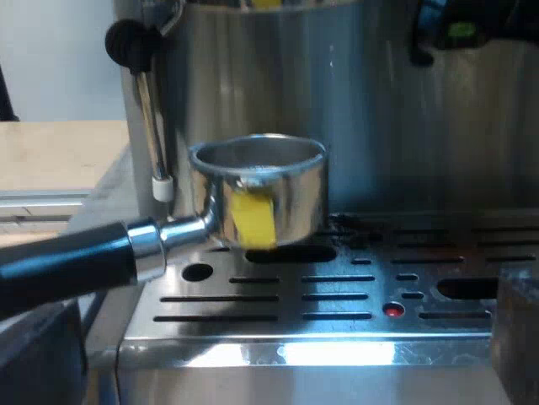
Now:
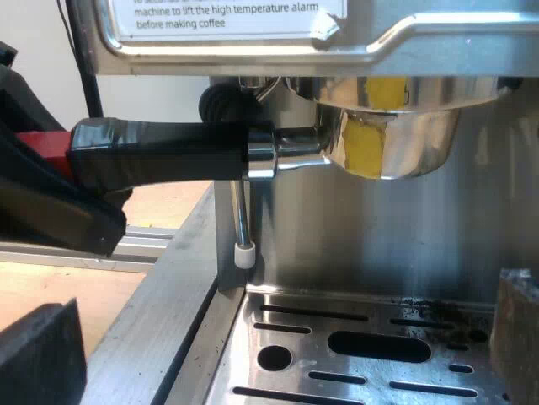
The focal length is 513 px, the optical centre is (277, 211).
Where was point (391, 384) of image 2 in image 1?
[302, 279]
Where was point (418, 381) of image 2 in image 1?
[326, 275]
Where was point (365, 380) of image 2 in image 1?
[279, 279]
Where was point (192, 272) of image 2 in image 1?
[113, 216]
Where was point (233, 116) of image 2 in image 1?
[138, 47]
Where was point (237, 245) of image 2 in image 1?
[154, 178]
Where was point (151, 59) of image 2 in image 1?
out of view
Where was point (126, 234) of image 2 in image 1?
[43, 196]
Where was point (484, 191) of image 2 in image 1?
[370, 107]
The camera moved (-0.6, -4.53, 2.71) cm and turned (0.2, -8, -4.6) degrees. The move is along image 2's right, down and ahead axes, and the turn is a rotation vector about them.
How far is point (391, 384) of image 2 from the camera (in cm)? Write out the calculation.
Match in image 1: (302, 279)
Lens distortion: small
Without the rotation = (302, 279) rotated by (-0.2, 8, 4.6) degrees = (369, 287)
Parallax in y = 287 - 384 = -97 px
Pixels from centre = 287 - 211 = 76 px
Depth = (focal length × move down - pixels from centre × move ahead) / parallax = (513 × (-4.53) - 76 × 2.71) / (-97) = (-2323.89 - 205.96) / (-97) = -2529.85 / (-97) = 26.1 cm
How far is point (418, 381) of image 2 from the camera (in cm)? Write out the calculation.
Match in image 1: (326, 275)
Lens distortion: small
Without the rotation = (326, 275) rotated by (-0.2, 8, 4.6) degrees = (394, 285)
Parallax in y = 285 - 381 = -96 px
Pixels from centre = 285 - 211 = 74 px
Depth = (focal length × move down - pixels from centre × move ahead) / parallax = (513 × (-4.53) - 74 × 2.71) / (-96) = (-2323.89 - 200.54) / (-96) = -2524.43 / (-96) = 26.3 cm
